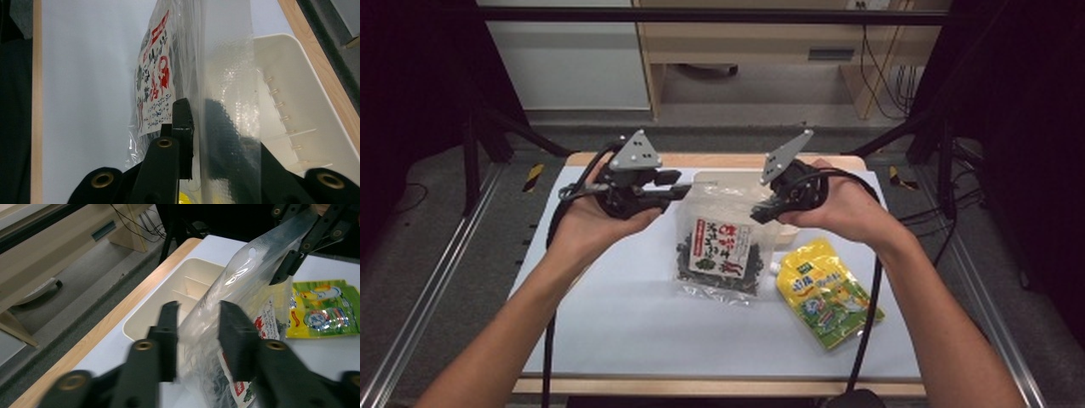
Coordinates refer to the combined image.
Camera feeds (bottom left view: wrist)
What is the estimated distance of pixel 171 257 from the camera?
62.4 cm

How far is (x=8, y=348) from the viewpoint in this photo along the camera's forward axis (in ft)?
3.762

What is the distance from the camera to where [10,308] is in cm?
161.0

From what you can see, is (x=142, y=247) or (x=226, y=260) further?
(x=142, y=247)

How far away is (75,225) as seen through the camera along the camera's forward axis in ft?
3.950

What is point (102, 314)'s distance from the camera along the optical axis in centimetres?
135.6

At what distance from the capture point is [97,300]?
1450mm

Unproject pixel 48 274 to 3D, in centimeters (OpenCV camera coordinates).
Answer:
(-85.9, -20.8, 119.4)

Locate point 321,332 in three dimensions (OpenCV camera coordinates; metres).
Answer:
(0.258, 0.049, 0.334)

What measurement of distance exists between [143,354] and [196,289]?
37.9 centimetres

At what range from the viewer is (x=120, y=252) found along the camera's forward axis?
5.996 ft

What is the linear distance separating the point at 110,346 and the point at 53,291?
157.0cm

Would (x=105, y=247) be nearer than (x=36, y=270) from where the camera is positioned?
No

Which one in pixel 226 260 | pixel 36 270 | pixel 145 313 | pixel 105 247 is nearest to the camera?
pixel 145 313

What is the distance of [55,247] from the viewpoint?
1.169m

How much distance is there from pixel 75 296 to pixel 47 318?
263mm

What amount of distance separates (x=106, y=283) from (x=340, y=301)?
154.2 cm
